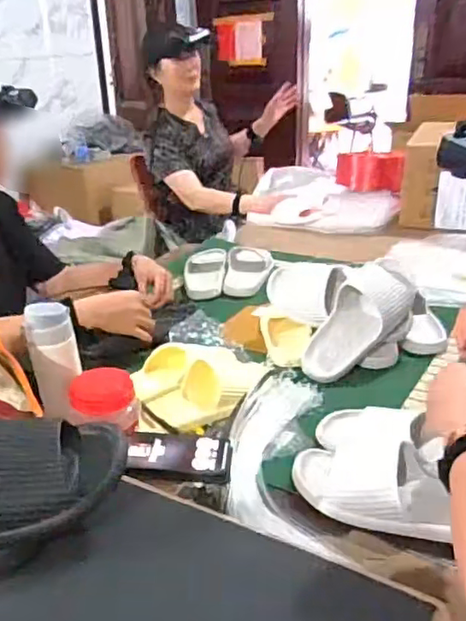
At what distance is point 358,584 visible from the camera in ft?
1.647

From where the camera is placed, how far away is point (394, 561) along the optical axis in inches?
26.31

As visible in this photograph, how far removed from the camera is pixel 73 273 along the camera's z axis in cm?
146.2

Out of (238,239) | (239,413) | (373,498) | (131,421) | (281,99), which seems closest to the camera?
(373,498)

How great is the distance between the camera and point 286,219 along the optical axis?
2010mm

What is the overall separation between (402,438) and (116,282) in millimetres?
812

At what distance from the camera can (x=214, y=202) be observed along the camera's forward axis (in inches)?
85.97

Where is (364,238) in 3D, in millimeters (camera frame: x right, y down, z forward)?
(381, -206, 1804)

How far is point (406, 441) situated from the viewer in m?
0.786

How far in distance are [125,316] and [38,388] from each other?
32.3 centimetres

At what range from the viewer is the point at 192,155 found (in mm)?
2337

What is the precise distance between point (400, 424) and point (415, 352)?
1.206 feet

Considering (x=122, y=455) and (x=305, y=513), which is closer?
(x=122, y=455)

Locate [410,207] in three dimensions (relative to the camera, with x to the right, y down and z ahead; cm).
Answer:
(55.3, -31.7, 195.2)

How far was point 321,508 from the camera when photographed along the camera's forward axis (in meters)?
0.744

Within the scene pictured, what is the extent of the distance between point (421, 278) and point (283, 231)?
499 mm

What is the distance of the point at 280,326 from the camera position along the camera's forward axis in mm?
1204

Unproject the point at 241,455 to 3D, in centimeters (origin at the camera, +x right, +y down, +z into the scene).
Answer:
(1.2, 20.7, 85.8)

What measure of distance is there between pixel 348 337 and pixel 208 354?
261 millimetres

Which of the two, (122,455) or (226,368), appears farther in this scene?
(226,368)

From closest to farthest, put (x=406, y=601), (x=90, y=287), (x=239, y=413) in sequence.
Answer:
(x=406, y=601), (x=239, y=413), (x=90, y=287)

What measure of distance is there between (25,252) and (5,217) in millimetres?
90

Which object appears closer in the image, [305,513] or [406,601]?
[406,601]
